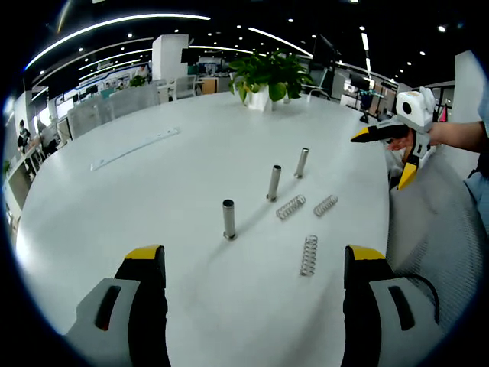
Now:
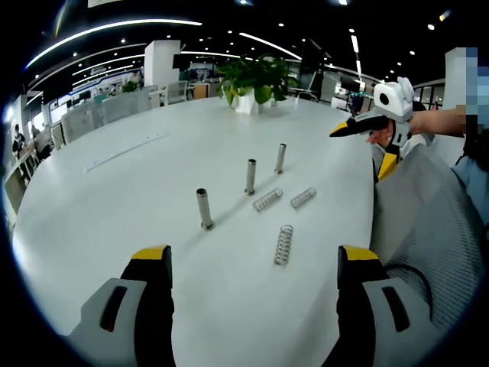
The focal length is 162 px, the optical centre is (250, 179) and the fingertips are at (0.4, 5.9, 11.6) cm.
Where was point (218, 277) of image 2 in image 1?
[244, 290]
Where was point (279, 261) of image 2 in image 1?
[306, 273]
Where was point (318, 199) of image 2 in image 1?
[339, 207]
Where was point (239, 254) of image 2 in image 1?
[265, 265]
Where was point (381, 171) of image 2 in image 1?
[401, 181]
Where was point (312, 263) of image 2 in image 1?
[335, 274]
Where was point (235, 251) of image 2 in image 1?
[261, 263]
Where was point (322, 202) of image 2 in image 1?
[343, 209]
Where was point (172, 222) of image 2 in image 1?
[191, 230]
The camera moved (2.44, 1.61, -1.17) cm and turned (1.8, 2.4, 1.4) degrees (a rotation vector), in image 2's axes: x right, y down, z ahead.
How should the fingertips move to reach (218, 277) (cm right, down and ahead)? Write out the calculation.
In image 1: (244, 290)
Lens distortion: too large to triangulate
Depth by eye: about 14.3 cm
Right of the camera: about -3.4 cm
Down from the camera: about 10.3 cm
Offset = (right, down, depth) - fingertips = (-3.4, 10.3, 14.3) - (0.4, 5.9, 11.6) = (-3.8, 4.4, 2.7) cm
If I closed now, would that point be between the fingertips? no
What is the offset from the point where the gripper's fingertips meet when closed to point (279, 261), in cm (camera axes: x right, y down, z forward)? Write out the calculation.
In image 1: (306, 273)
Lens distortion: too large to triangulate
Depth by eye: about 16.3 cm
Right of the camera: about 3.3 cm
Down from the camera: about 9.3 cm
Offset = (right, down, depth) - fingertips = (3.3, 9.3, 16.3) - (0.4, 5.9, 11.6) = (2.9, 3.4, 4.7) cm
If I closed now, would that point be between the fingertips? no
